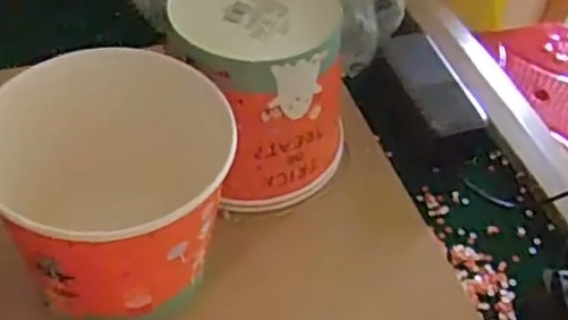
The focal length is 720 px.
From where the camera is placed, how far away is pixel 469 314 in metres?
0.522

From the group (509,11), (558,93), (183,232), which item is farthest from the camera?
(509,11)

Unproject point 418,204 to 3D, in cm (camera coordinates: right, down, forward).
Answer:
(11.2, 3.7, 60.9)

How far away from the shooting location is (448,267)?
0.547 metres

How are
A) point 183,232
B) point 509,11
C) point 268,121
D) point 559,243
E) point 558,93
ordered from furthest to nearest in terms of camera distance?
point 509,11 → point 558,93 → point 559,243 → point 268,121 → point 183,232

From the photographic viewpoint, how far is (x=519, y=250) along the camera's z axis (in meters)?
0.589

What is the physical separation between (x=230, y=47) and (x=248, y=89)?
1.28 inches

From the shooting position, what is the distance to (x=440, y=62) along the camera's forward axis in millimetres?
670

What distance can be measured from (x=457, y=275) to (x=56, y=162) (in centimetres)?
31.1

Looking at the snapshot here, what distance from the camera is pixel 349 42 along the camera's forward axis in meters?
0.666

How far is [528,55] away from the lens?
3.396 feet

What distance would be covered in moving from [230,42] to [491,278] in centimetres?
27.0

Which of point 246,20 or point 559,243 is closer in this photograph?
point 246,20

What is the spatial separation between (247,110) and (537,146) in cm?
29.6

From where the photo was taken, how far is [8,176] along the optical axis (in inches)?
16.48

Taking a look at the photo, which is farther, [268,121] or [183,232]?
[268,121]

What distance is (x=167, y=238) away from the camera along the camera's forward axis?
42.9cm

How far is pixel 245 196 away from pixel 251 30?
5.03 inches

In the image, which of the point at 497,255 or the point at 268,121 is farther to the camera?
the point at 497,255

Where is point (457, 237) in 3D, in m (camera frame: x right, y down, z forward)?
(0.141, 0.063, 0.595)

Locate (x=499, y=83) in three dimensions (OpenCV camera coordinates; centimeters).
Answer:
(21.3, -7.6, 72.4)

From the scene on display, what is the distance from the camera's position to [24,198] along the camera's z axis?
0.417 m
